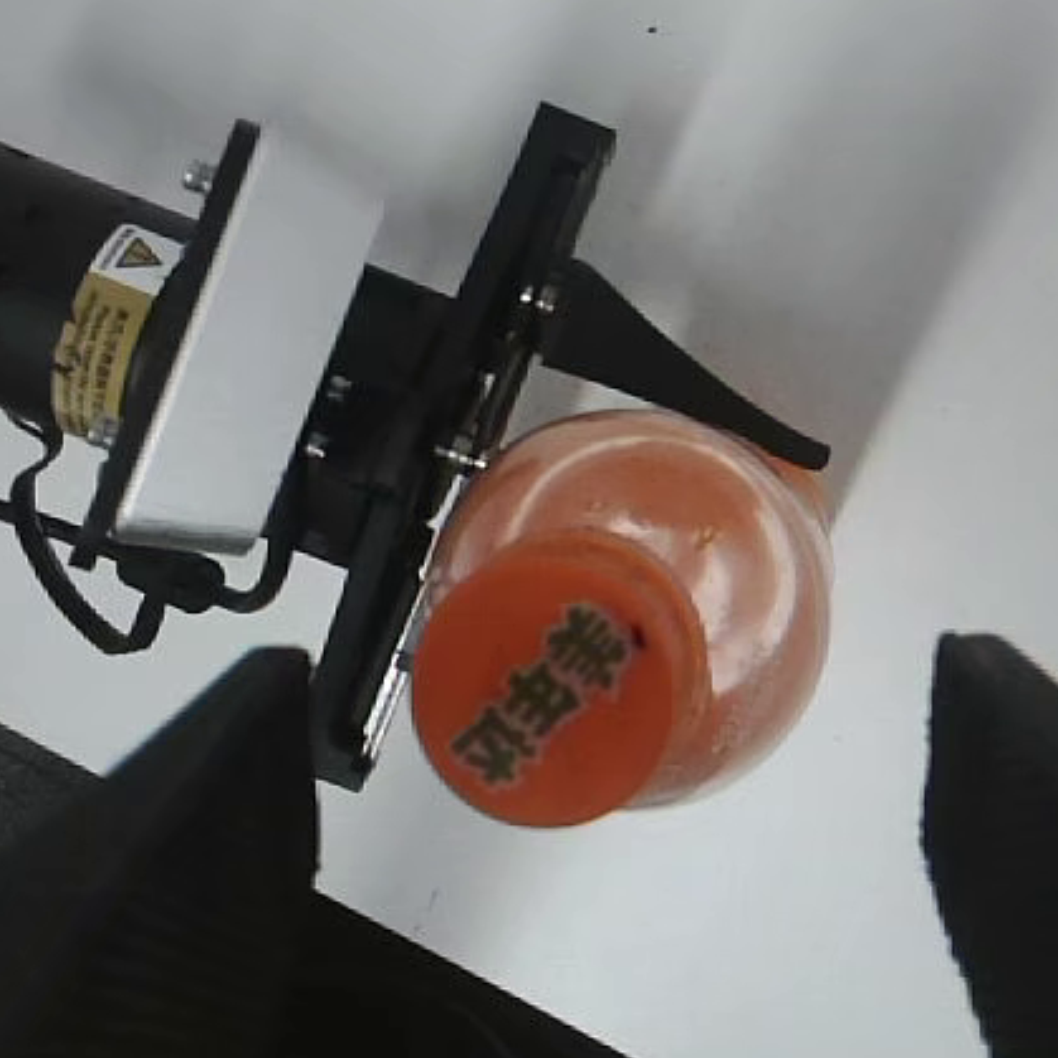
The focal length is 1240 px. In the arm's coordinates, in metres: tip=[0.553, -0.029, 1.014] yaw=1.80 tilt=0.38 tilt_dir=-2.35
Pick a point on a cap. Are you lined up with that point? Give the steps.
Cap: at (559, 703)
Where the gripper would land: (632, 727)
Gap right in the image ~ -0.008 m
Gap up in the image ~ 0.002 m
Image right, in the arm's axes = (cos(yaw), sin(yaw)) = (cos(1.80), sin(1.80)) = (-0.227, 0.974)
Image up, in the arm's axes = (-sin(yaw), cos(yaw)) = (-0.974, -0.227)
Move = gap right * image right + gap up * image up = -0.008 * (-0.227, 0.974) + 0.002 * (-0.974, -0.227) = (0.000, -0.008) m
New position = tip + move = (0.553, -0.029) + (0.000, -0.008) = (0.553, -0.037) m
Length of the move = sqrt(0.000**2 + (-0.008)**2) = 0.008 m
Lined up (within 0.02 m)? 0.008 < 0.02, so yes
